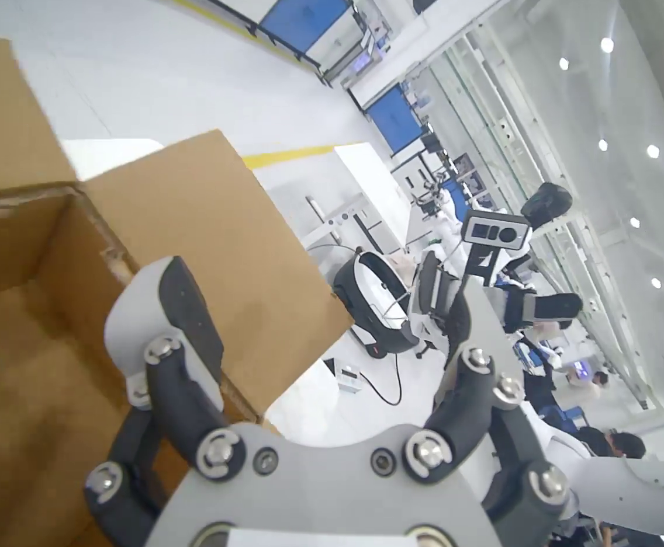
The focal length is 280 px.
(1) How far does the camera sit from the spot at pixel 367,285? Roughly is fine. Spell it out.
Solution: one hundred seventy-eight centimetres
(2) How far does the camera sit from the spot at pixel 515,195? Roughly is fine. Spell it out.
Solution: five hundred sixty-nine centimetres
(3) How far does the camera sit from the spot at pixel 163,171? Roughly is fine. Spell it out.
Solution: twenty centimetres
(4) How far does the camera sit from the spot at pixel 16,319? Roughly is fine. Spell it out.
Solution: twenty-three centimetres
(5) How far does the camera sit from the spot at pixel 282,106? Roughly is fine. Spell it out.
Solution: two hundred seventy-four centimetres
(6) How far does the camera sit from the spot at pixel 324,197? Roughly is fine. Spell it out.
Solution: two hundred fifty-eight centimetres
